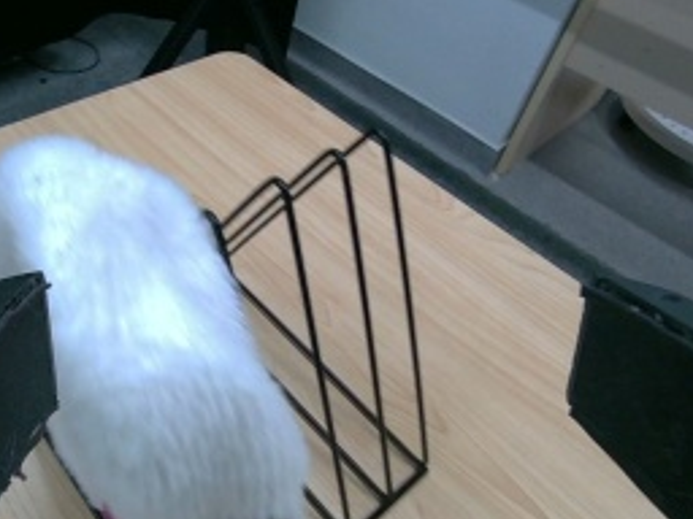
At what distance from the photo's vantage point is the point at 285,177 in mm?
494

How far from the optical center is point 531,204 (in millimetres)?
1529

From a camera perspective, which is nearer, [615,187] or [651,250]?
[651,250]

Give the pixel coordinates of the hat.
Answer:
(136, 341)

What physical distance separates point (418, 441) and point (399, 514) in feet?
0.15

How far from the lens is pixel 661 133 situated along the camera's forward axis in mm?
1694

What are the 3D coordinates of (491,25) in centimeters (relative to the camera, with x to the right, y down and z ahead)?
(32.2, -53.2, 139.2)

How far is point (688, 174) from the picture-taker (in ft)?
5.79

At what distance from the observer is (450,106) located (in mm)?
1562

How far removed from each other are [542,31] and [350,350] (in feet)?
3.83

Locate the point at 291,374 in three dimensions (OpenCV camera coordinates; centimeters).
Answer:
(-3.6, 7.2, 36.7)

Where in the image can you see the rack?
[353,328]

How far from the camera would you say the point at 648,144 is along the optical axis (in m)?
1.84

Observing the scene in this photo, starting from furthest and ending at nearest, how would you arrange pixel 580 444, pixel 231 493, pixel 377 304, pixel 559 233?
pixel 559 233 → pixel 377 304 → pixel 580 444 → pixel 231 493

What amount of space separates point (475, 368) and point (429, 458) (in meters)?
0.08

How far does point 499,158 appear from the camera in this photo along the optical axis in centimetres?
154.4

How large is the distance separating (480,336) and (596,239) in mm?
1176

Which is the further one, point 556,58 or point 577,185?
point 577,185

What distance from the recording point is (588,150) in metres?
1.75
